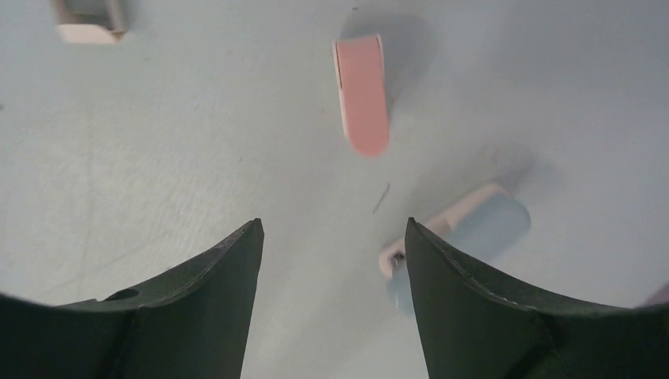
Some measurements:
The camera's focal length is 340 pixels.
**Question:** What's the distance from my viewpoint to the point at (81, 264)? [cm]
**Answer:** Approx. 28 centimeters

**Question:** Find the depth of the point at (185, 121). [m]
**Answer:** Approx. 0.22 meters

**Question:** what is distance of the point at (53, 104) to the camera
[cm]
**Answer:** Approx. 22 centimeters

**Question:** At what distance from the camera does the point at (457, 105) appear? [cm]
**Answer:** Approx. 22 centimeters

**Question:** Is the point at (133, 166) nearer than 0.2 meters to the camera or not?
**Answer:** No

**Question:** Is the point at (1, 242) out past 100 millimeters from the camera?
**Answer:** Yes

